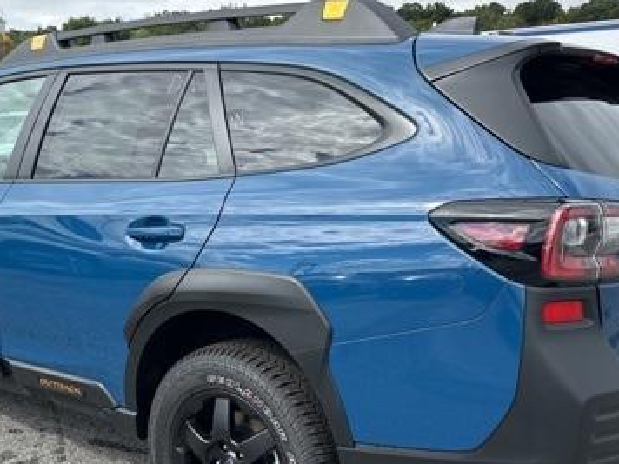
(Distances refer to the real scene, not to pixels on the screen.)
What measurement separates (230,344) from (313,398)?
343 mm

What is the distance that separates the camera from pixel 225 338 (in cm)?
271

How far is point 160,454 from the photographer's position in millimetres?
2768

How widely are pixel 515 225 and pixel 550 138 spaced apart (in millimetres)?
348

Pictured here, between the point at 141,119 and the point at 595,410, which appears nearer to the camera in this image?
the point at 595,410

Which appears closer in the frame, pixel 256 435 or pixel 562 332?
pixel 562 332

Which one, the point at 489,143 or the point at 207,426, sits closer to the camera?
the point at 489,143

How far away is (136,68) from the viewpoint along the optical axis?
3091 mm

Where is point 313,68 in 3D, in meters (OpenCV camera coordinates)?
(0.01, -0.51, 2.64)

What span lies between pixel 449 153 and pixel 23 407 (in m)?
2.92

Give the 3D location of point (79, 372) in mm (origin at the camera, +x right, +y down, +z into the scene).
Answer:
(-859, 524, 3014)

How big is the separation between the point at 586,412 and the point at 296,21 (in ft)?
5.16

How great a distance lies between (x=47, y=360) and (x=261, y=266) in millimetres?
1170

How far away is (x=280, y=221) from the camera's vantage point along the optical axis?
7.95 feet

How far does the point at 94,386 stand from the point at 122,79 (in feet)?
3.79

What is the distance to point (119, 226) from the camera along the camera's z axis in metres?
2.79

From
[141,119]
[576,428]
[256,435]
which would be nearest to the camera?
[576,428]

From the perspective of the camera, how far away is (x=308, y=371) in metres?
2.36

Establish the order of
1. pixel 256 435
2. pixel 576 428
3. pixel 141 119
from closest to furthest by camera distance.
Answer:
pixel 576 428
pixel 256 435
pixel 141 119

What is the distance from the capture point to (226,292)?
247 cm

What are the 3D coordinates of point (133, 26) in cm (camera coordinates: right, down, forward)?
(-71, -82, 333)

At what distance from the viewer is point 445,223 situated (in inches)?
85.2

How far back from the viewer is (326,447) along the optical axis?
2396mm
